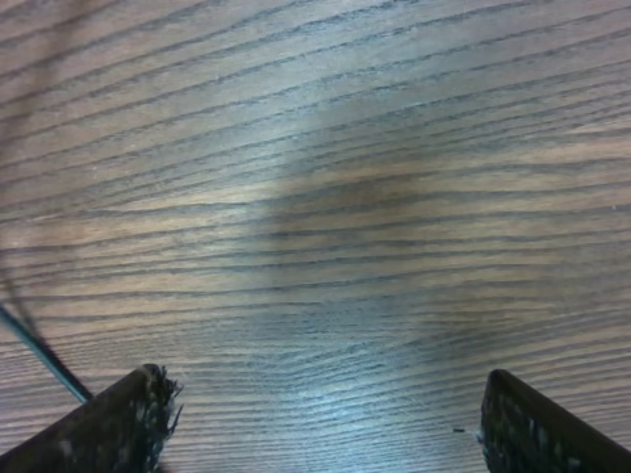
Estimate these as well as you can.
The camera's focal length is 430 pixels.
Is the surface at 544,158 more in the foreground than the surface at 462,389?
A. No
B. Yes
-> B
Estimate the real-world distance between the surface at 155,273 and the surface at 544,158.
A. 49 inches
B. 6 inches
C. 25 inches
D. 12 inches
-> B
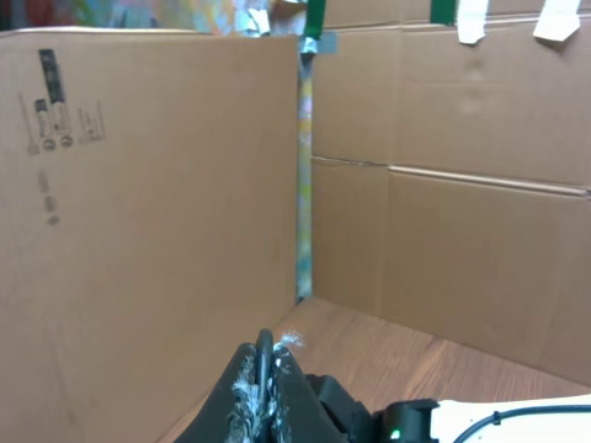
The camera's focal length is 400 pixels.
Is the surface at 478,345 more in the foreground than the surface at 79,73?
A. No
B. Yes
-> A
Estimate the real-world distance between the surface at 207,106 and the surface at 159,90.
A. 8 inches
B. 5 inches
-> B
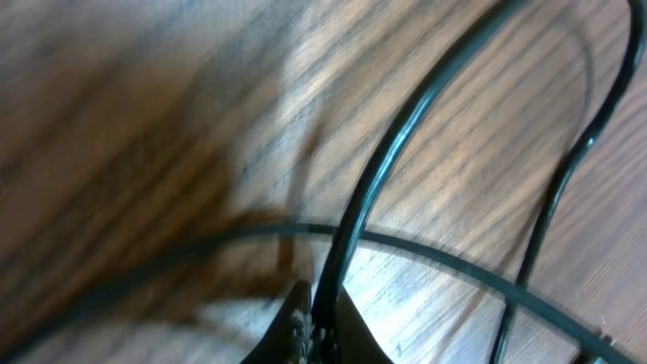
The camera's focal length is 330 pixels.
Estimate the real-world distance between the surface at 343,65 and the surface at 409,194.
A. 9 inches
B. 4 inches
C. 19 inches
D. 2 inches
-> D
